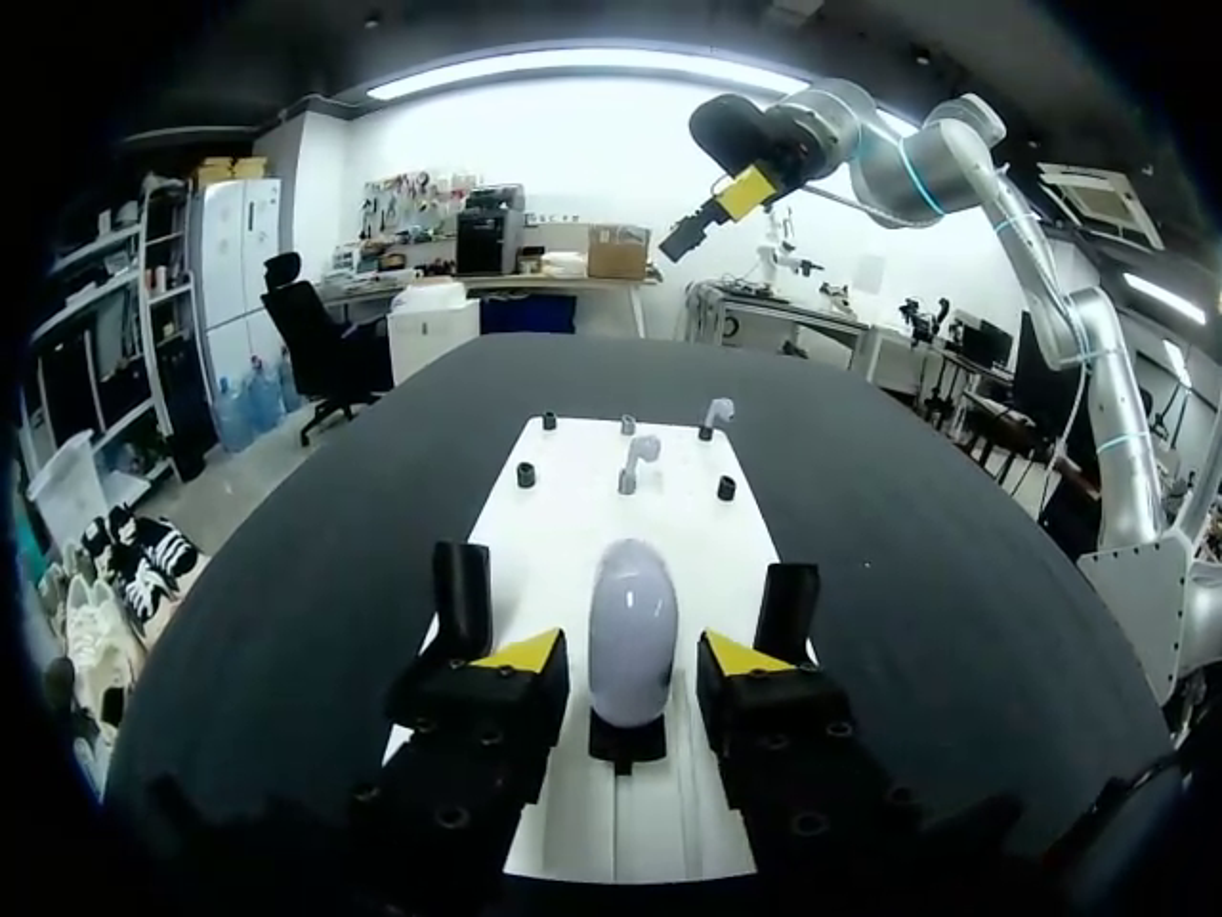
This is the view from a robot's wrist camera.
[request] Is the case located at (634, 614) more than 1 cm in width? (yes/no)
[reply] yes
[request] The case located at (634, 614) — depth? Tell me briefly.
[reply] About 9.8 cm.
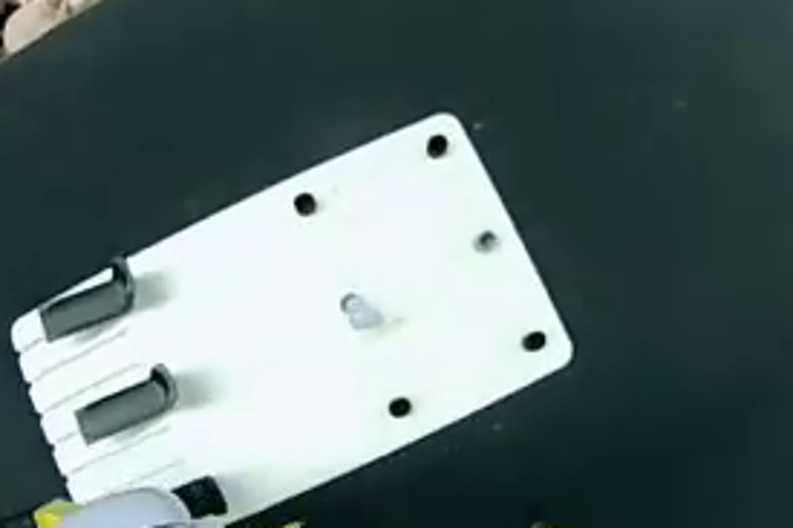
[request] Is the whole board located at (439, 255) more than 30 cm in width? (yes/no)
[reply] no
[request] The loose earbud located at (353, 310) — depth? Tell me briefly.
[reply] About 29.5 cm.
